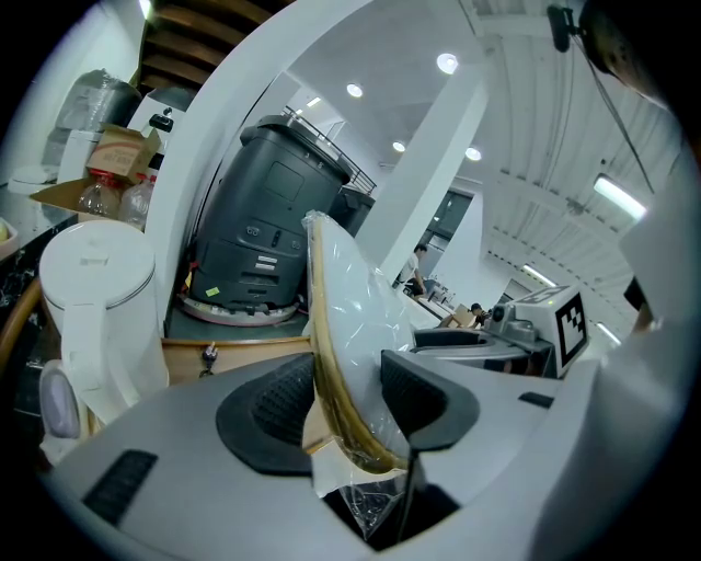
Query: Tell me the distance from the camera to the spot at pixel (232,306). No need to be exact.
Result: 0.7 m.
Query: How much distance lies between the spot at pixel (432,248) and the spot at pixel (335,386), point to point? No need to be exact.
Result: 5.8 m.
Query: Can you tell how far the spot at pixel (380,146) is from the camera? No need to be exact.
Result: 5.0 m.
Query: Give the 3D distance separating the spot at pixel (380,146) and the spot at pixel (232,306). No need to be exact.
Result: 6.8 m.
